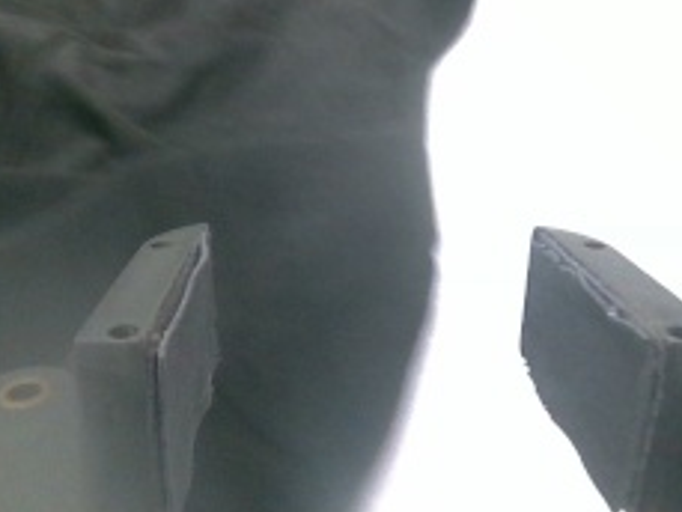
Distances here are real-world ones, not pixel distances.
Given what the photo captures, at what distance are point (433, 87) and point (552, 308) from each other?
18.9 cm

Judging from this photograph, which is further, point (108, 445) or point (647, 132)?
point (647, 132)

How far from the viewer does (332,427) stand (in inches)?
7.02

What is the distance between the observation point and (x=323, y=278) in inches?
8.10

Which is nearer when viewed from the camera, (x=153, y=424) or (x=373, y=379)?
(x=153, y=424)

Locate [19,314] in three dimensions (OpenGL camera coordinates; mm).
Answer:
(-98, -18, -194)

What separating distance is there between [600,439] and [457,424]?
100 mm

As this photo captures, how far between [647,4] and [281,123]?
0.607 ft

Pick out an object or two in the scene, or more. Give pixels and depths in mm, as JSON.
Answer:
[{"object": "shorts", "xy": [129, 99], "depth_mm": 241}]

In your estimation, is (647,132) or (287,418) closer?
(287,418)

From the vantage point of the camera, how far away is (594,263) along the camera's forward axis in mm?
89

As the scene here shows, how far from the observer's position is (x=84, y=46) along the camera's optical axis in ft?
0.859

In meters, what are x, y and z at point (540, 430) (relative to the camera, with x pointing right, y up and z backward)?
(0.053, -0.046, -0.177)

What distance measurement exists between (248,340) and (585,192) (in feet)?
0.419

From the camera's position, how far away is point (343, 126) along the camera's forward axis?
25.0 cm

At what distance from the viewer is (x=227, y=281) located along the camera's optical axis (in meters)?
0.199

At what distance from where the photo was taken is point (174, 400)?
2.88 inches

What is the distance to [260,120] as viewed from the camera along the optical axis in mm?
249
